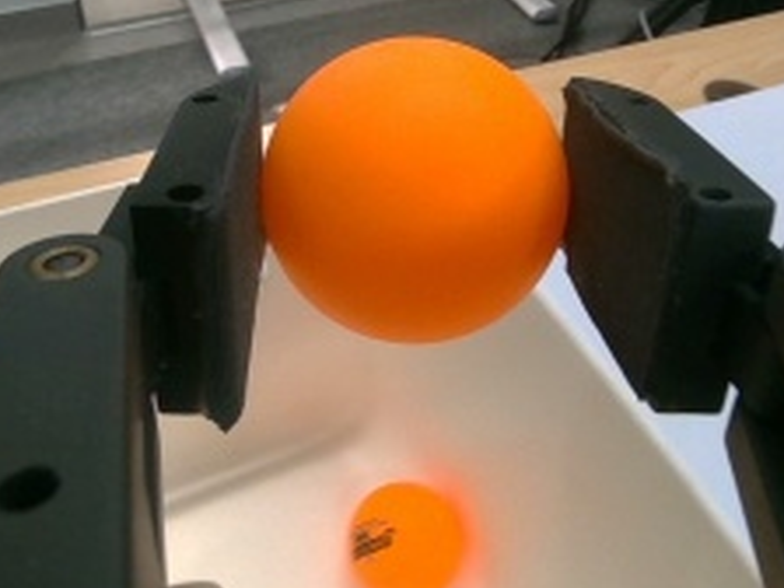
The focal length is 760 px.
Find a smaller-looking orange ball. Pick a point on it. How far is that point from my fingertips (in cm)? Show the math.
Where the fingertips would meet: pixel (396, 174), depth ≈ 10.8 cm
Smaller-looking orange ball: pixel (407, 530), depth ≈ 26.2 cm
Ahead = object depth − fingertip depth = 26.2 − 10.8 = 15.4 cm
Right of the fingertips ≈ 1.1 cm
Down from the fingertips ≈ 11.6 cm
Distance = √(ahead² + right² + down²) = √(15.4² + 1.1² + 11.6²) = 19.3 cm
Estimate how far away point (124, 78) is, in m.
1.651
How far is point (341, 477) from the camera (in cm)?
30.3
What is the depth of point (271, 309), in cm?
26.5
